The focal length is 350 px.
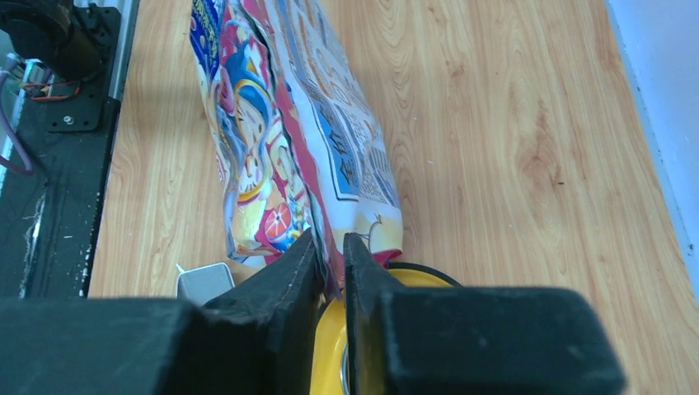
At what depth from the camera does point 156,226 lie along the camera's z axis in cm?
42.7

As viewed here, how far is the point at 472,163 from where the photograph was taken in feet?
1.50

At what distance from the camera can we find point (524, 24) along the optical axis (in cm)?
52.2

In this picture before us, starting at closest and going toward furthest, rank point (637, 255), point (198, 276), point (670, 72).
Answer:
point (198, 276), point (637, 255), point (670, 72)

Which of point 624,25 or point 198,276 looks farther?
point 624,25

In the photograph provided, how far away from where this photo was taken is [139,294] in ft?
1.32

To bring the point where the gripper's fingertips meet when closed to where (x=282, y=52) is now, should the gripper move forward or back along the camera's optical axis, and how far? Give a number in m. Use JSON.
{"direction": "forward", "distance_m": 0.056}

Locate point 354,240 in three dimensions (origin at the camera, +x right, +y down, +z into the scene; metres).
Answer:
(0.003, 0.016, 0.128)

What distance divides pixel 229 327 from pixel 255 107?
198 mm

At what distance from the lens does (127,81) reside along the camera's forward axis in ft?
1.59

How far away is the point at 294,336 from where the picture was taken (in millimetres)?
83

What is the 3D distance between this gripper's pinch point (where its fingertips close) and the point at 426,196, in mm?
312

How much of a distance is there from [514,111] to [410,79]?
0.15 metres

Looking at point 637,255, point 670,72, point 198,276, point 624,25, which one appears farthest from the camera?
point 624,25

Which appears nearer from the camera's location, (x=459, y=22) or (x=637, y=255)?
(x=637, y=255)

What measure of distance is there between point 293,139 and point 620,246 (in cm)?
44.4

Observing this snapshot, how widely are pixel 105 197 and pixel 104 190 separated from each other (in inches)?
0.58

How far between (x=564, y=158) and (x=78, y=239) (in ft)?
2.02

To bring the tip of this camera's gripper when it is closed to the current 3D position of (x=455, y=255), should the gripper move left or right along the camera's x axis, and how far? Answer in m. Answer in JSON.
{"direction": "right", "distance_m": 0.136}

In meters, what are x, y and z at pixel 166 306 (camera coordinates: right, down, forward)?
(-0.017, 0.011, 0.034)

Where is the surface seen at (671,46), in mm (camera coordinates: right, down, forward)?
(429, -197, 463)

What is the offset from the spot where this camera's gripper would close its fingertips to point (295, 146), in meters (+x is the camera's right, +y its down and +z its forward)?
(-0.020, -0.043, 0.036)

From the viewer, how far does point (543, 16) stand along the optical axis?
0.53m

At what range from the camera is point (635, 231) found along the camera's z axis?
1.417 ft

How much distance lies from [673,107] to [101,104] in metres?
0.76

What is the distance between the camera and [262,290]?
0.08m

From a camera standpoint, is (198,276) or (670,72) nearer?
(198,276)
